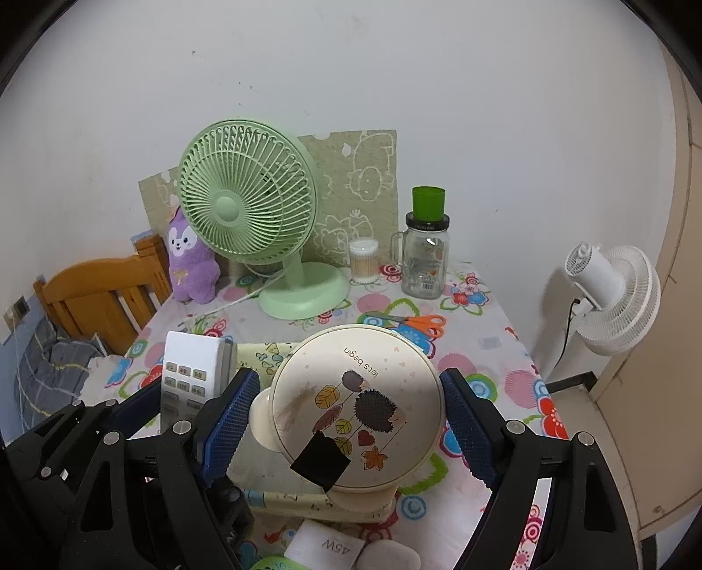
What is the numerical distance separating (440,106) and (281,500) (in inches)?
23.88

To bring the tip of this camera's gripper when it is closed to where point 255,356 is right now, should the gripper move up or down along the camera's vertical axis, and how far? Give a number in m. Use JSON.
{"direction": "down", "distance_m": 0.021}

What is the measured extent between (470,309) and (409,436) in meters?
0.384

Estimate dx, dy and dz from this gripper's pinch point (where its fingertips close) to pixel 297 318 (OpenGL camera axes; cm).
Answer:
(-8.8, 0.7, -32.3)

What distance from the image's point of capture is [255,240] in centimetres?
33.3

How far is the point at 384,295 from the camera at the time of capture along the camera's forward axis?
48.6 centimetres

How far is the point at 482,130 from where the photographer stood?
41.7 centimetres

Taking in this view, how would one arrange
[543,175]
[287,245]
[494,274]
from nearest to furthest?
[287,245] → [543,175] → [494,274]

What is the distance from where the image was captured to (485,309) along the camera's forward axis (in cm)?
42.7

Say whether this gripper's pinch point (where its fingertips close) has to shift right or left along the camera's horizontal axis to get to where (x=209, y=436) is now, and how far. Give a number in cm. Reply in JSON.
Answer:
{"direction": "left", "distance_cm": 4.4}

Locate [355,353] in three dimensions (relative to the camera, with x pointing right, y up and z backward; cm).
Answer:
(0.3, -2.3, -11.6)

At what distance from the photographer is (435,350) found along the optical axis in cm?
36.5

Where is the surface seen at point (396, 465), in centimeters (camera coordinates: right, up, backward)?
(1.9, -6.4, -9.0)

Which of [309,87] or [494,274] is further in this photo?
[494,274]

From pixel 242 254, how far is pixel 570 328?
73.4cm

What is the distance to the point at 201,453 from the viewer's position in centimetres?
6.2

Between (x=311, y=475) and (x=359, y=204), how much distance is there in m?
0.509

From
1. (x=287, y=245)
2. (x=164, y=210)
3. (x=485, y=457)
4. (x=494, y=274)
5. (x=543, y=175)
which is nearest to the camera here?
(x=485, y=457)

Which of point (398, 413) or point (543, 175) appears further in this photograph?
point (543, 175)

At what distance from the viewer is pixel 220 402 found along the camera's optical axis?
85 millimetres

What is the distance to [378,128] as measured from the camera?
1.420 ft

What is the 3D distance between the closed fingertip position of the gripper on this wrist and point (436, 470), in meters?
0.189

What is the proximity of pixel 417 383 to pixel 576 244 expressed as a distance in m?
0.763

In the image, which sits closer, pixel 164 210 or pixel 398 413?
pixel 398 413

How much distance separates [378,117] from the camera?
1.380ft

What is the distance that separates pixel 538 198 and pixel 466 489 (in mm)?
608

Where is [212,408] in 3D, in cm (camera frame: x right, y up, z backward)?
(-4.8, -3.8, -8.1)
